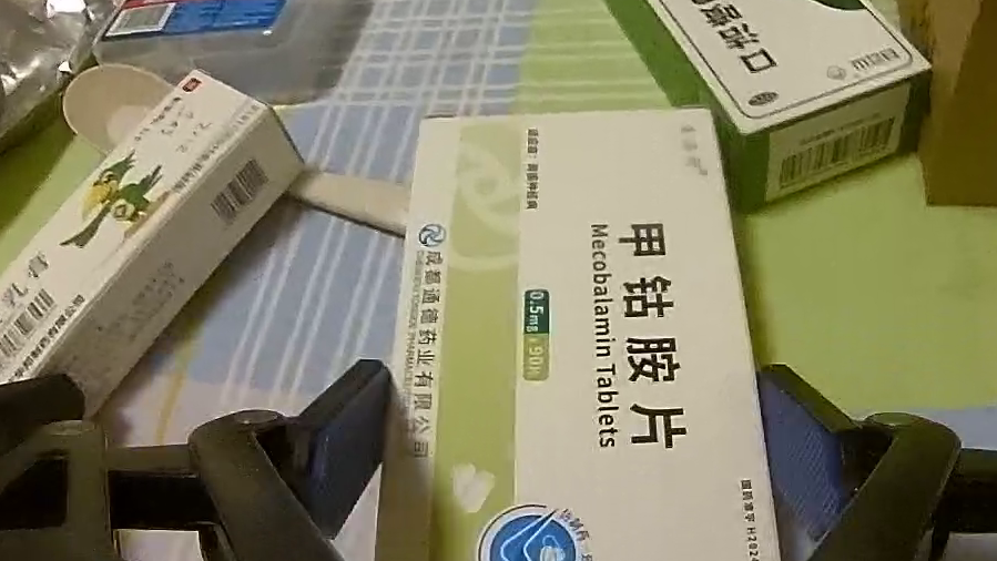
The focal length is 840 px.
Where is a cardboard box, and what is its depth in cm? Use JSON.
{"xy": [577, 441], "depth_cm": 12.5}
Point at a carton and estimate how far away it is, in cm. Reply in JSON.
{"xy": [189, 181], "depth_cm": 19.2}
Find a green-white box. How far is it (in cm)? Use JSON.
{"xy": [743, 26], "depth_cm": 20.6}
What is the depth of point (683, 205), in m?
0.15
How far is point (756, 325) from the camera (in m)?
0.18
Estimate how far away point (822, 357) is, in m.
0.18
